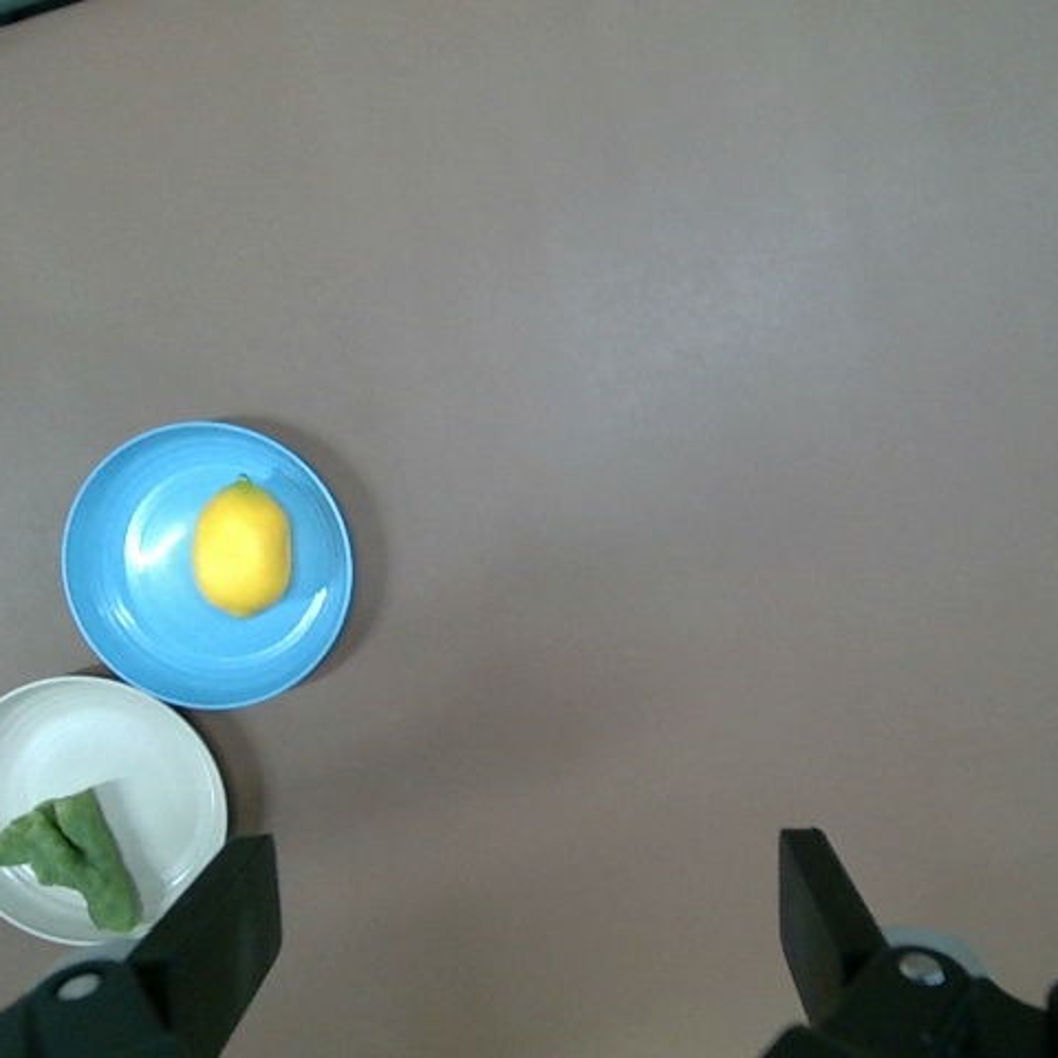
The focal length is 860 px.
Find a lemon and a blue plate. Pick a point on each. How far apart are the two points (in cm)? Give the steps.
Lemon: pixel (245, 549), depth ≈ 54.0 cm
Blue plate: pixel (144, 598), depth ≈ 59.6 cm
Gap in the image plane ≈ 10.1 cm
Depth gap = 59.6 − 54.0 = 5.6 cm
Distance = √(gap in the image plane² + depth gap²) = √(10.1² + 5.6²) = 11.5 cm
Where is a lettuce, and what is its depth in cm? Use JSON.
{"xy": [71, 851], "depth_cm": 59.0}
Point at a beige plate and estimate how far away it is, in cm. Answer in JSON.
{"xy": [78, 752], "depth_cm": 61.2}
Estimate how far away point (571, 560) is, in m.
0.603
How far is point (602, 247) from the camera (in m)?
0.580
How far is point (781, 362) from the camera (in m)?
0.589
